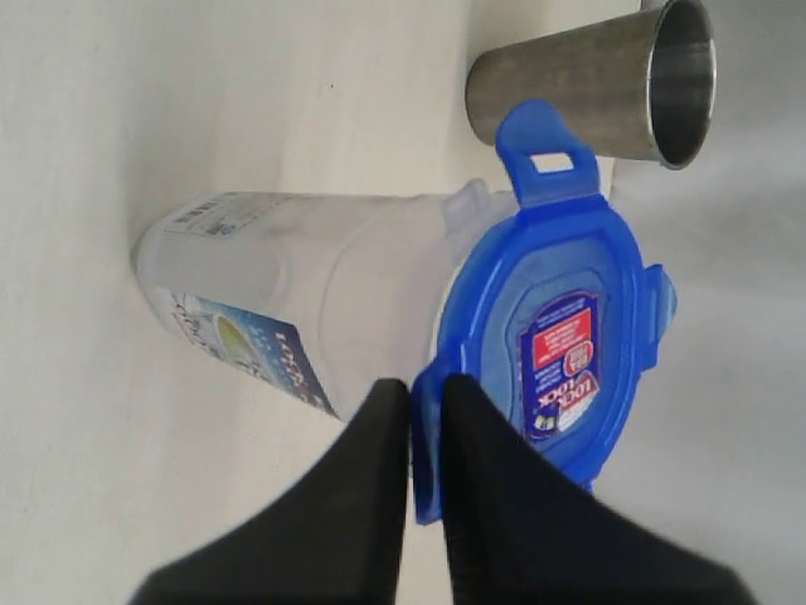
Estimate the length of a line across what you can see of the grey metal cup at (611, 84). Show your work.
Real span ≈ 14.6 cm
Opposite edges: (467, 84), (714, 84)
Apparent span = 714 - 467 = 247 px
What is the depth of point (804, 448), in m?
0.461
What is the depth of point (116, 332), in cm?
26.1
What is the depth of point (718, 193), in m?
0.507
